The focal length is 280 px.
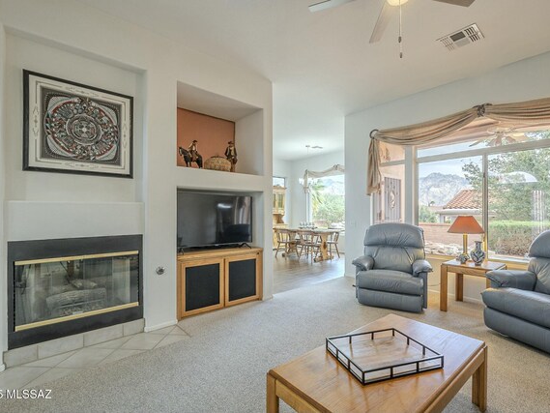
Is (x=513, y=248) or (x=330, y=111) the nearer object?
(x=513, y=248)

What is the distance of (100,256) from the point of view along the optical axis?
2741 millimetres

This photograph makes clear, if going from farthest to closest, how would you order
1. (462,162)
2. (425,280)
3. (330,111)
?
(330,111) > (462,162) > (425,280)

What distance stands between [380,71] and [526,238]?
291 cm

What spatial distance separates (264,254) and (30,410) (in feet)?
8.82

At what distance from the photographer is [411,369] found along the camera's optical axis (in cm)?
145

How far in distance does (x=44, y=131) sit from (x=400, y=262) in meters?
4.33

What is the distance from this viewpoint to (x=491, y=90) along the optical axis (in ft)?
12.4

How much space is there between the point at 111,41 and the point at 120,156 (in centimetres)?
112

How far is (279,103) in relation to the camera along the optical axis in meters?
4.94

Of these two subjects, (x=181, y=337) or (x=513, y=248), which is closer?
(x=181, y=337)

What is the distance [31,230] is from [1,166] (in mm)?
558

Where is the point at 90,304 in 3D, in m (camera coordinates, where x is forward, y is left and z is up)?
(2.73, 1.79, -0.95)

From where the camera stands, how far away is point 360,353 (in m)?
1.59

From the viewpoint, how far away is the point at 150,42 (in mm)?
3011

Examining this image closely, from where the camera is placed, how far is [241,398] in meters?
1.85

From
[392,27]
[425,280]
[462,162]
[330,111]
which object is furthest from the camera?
[330,111]

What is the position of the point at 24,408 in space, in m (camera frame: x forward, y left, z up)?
(1.79, 1.59, -1.28)

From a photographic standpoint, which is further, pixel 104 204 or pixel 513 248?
pixel 513 248

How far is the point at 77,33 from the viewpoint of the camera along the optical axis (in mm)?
2595

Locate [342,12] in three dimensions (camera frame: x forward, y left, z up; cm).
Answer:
(264, -64, 183)

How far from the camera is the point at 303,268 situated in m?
6.16

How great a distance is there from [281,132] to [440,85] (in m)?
3.41
